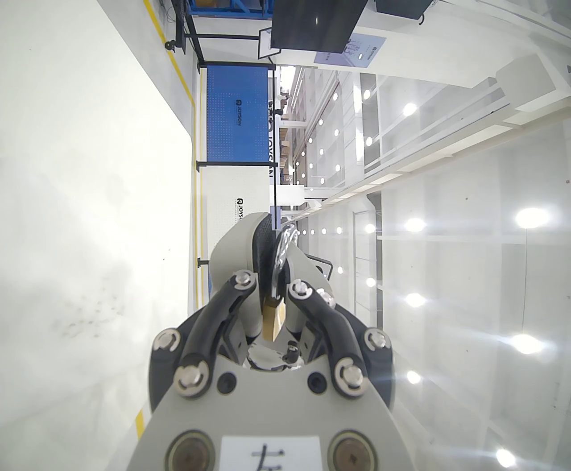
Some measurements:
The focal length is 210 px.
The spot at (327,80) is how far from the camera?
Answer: 746.8 cm.
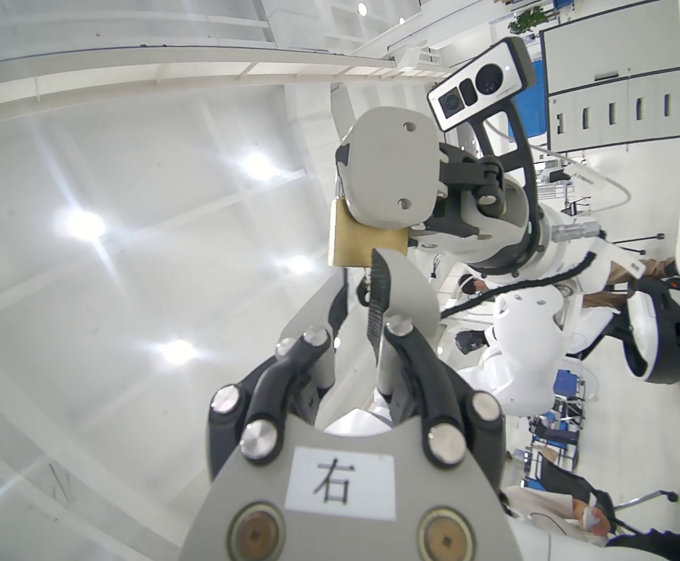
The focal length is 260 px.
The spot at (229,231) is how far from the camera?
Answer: 328.0 cm.
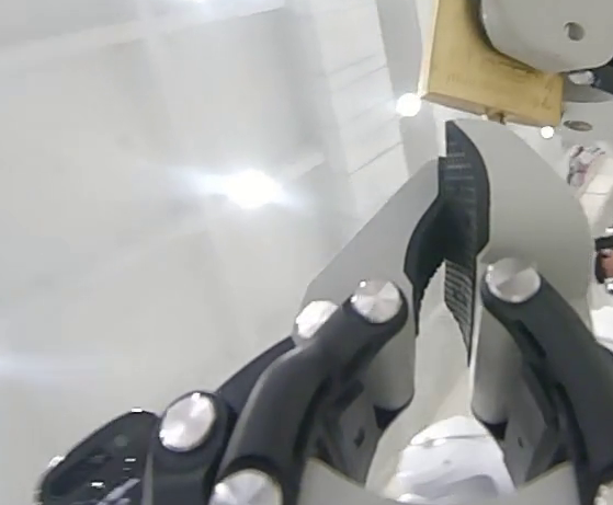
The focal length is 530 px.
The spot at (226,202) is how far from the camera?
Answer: 394.8 cm.
